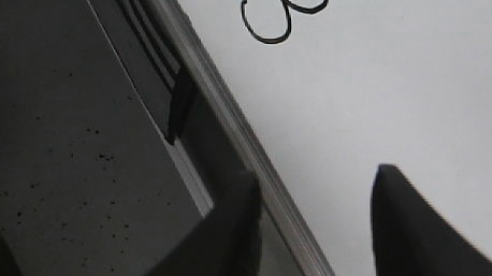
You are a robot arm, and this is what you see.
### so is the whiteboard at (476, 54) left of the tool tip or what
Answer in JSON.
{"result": false}

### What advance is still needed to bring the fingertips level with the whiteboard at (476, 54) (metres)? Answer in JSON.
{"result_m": 0.175}

